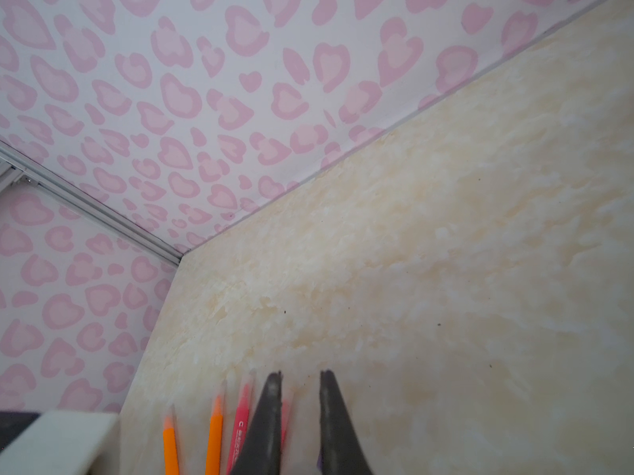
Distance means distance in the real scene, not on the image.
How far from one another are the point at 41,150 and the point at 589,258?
2.905 feet

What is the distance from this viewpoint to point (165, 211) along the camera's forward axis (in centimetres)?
65.8

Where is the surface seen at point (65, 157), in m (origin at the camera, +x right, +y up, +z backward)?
(-0.557, 0.165, -0.547)

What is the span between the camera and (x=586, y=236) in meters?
0.22

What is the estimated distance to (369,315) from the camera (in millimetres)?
296

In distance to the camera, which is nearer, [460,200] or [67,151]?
[460,200]

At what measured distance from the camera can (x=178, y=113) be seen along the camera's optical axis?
0.47 meters

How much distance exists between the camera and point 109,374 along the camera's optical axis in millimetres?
576

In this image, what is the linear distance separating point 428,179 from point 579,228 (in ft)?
0.49

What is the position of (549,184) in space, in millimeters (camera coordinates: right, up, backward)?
(211, 46, -261)

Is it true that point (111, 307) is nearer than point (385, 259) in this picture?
No

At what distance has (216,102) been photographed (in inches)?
18.11

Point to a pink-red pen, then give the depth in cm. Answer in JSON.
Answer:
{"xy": [240, 424], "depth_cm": 30.7}

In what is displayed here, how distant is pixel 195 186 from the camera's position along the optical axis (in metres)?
0.59

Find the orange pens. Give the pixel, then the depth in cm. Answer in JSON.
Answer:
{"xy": [214, 432], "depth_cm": 32.1}

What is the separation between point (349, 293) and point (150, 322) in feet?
2.04

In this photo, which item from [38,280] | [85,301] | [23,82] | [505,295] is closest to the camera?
[505,295]

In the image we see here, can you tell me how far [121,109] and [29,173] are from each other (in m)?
0.29

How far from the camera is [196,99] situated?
0.46m
